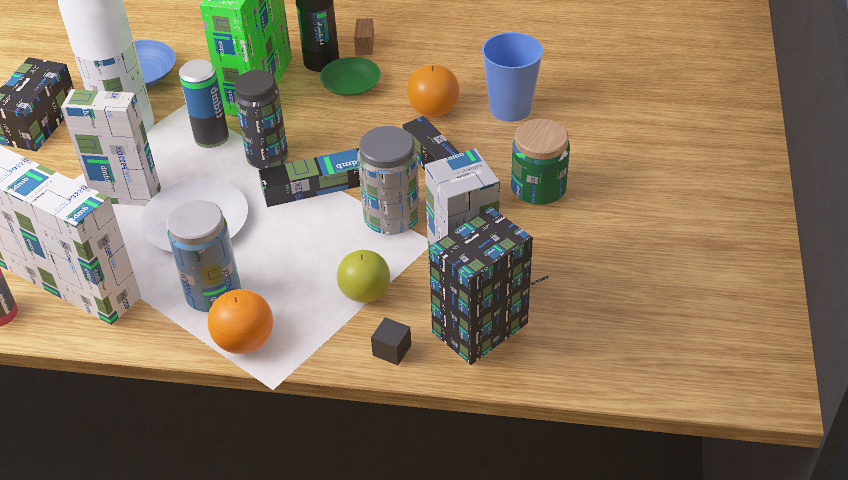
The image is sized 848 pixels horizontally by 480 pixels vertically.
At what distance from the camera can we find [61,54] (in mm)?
1862

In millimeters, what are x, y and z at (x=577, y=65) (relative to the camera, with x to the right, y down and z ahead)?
(251, -285, 1798)

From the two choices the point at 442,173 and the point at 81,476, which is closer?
the point at 442,173

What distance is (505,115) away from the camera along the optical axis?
1.69 meters

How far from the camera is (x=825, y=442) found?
1279 millimetres

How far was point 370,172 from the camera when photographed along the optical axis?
1455mm

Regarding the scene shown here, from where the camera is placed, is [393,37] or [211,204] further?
[393,37]

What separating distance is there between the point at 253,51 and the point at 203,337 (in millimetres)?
474

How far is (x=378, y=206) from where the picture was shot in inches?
58.82

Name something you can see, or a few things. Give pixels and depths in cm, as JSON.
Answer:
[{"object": "block", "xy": [391, 341], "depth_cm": 135.7}, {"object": "jar", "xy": [540, 161], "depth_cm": 150.9}]

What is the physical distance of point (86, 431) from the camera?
2.33 m

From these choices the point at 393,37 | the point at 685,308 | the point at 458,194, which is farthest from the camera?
the point at 393,37

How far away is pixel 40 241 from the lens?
1.39 metres

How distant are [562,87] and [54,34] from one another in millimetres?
880

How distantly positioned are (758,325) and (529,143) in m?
0.39

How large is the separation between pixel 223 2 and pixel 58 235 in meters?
0.45

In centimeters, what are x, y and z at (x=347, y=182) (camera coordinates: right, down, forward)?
(-11.1, -8.3, 159.4)

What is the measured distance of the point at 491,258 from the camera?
4.204ft
